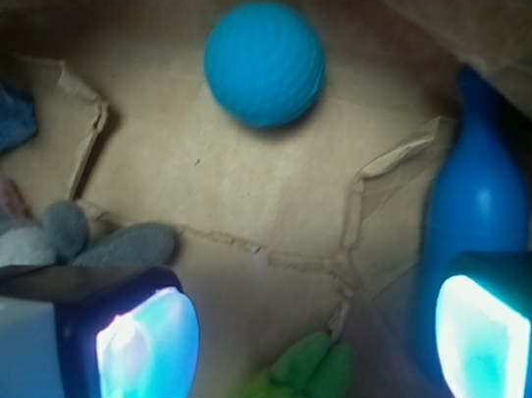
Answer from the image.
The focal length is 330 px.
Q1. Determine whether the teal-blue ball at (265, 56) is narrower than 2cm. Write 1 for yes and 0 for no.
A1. 0

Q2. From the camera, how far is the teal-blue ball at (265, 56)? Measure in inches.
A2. 3.9in

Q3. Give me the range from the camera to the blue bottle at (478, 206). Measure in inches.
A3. 4.1in

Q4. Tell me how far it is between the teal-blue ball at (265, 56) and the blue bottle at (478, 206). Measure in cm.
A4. 8.3cm

